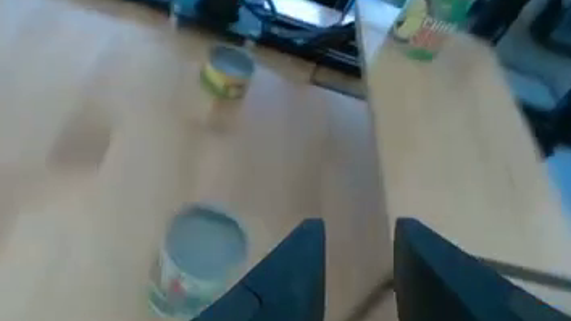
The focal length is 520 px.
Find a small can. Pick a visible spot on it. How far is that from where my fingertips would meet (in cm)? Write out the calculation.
Where the fingertips would meet: at (356, 240), depth: about 11.0 cm
Small can: at (229, 65), depth: about 63.8 cm
Forward = object depth - fingertip depth = 63.8 - 11.0 = 52.8 cm
Right of the fingertips: about -10.5 cm
Down from the fingertips: about -12.1 cm
Straight-line distance = sqrt(forward^2 + right^2 + down^2) = sqrt(52.8^2 + (-10.5)^2 + (-12.1)^2) = 55.2 cm
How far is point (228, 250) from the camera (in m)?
0.402
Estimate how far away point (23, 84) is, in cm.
53.8
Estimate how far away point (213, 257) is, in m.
0.395
